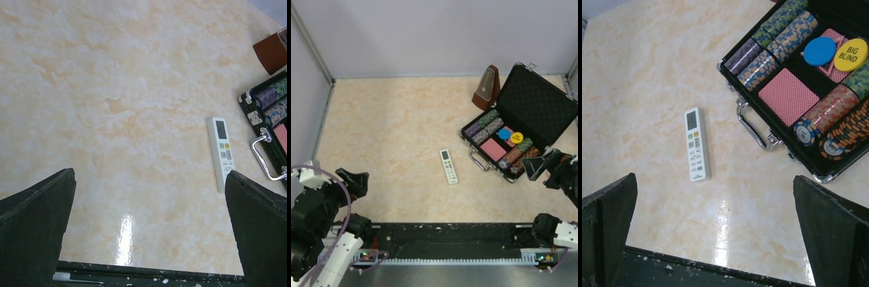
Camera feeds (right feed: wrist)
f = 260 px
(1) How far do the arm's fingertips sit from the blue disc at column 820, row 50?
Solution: 357 mm
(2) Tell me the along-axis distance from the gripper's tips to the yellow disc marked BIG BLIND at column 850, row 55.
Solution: 264 mm
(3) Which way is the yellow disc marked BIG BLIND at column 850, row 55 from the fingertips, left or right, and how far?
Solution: 195 mm right
